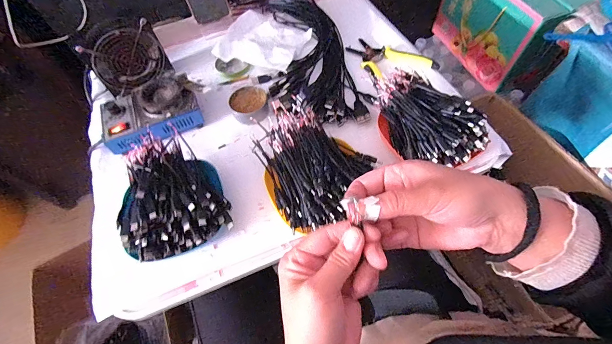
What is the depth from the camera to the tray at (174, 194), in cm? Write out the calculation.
Opposite edges: (172, 126), (172, 257)
True span parallel to the image plane ≈ 17.8 cm
Span in the image = 257 − 126 = 131 px
Focal length ≈ 300 px
Distance from the camera = focal length × true span / span in the image = 300 × 17.8 / 131 = 40.8 cm
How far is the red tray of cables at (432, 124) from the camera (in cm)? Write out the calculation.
Opposite edges: (374, 81), (489, 142)
True span parallel to the image plane ≈ 18.9 cm
Span in the image = √((489 − 374)² + (142 − 81)²) = 130 px
Distance from the camera = focal length × true span / span in the image = 300 × 18.9 / 130 = 43.6 cm
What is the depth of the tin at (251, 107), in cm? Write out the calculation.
Opposite edges: (228, 105), (268, 105)
True span parallel to the image plane ≈ 6.9 cm
Span in the image = 268 − 228 = 40 px
Distance from the camera = focal length × true span / span in the image = 300 × 6.9 / 40 = 51.8 cm
